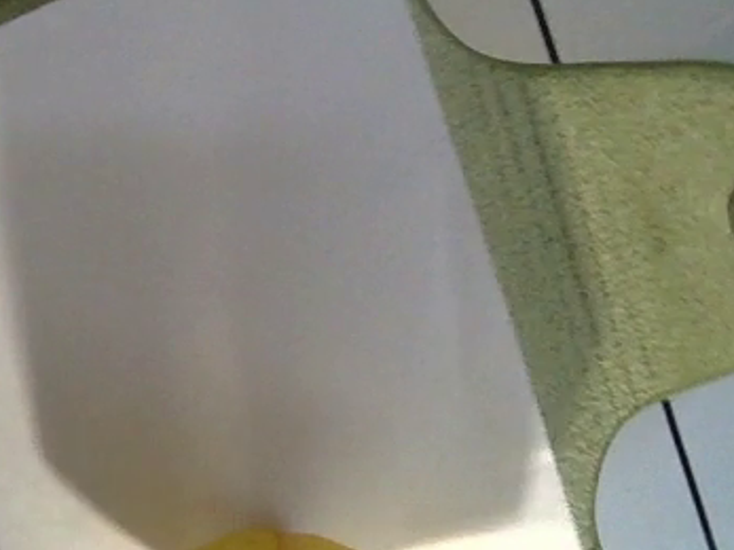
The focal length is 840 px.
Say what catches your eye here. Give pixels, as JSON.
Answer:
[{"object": "pale sheet", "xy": [221, 182]}]

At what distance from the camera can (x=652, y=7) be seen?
8.91 inches

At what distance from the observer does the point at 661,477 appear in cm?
21.9

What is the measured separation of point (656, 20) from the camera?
0.747 ft

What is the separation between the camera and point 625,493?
207mm

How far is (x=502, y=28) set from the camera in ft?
0.595

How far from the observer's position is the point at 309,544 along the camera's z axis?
0.087 m

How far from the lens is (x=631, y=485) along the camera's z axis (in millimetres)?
208

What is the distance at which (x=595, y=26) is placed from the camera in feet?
0.677
